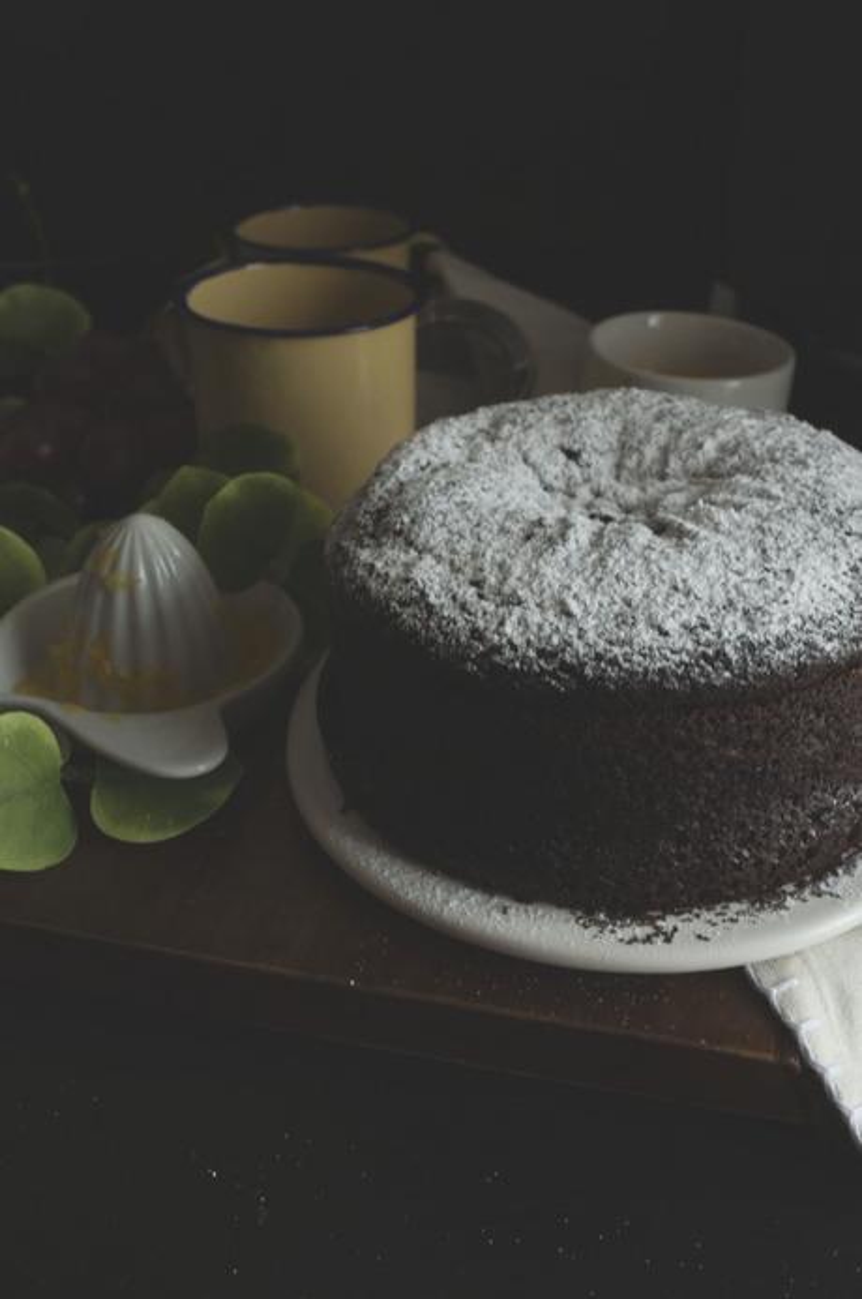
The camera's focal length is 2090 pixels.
Query: Looking at the yellow enamel mug @ column 306, row 360, how wide is it?
Result: ~7 cm
Query: Estimate the camera's range to the green leaf @ column 156, row 801.
Result: ~69 cm
Query: What's your best estimate of how long the white ceramic cup @ column 692, row 358 is?
Result: ~9 cm
Query: Can you tell how far the yellow enamel mug @ column 306, row 360 is from the camera?
Result: ~79 cm
Query: Give the 3D distance separating the green leaf @ column 156, row 801 and the white ceramic cup @ column 692, row 358.
Result: ~33 cm
